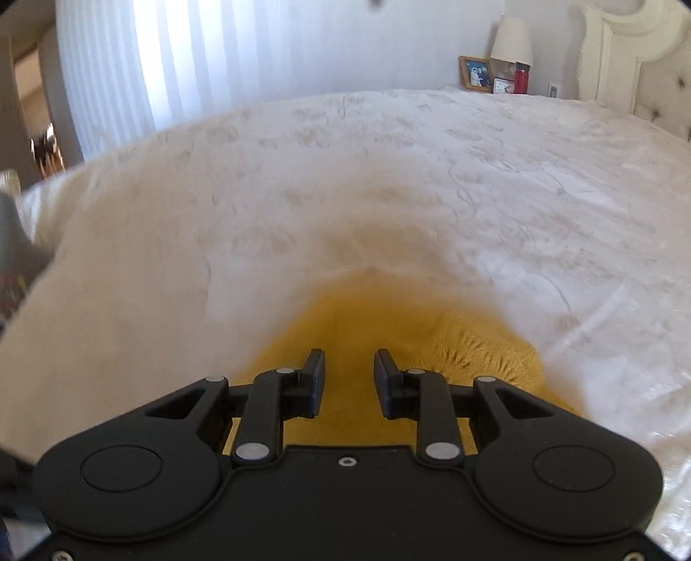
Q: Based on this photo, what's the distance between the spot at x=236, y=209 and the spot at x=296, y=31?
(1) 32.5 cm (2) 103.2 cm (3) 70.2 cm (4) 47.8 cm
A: 2
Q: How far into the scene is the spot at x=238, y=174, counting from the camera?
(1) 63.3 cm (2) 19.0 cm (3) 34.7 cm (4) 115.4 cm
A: 3
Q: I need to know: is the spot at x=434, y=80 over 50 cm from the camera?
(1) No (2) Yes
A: 2
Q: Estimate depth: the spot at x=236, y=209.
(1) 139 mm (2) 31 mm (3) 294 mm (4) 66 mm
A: 3
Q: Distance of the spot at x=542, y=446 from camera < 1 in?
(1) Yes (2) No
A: 2
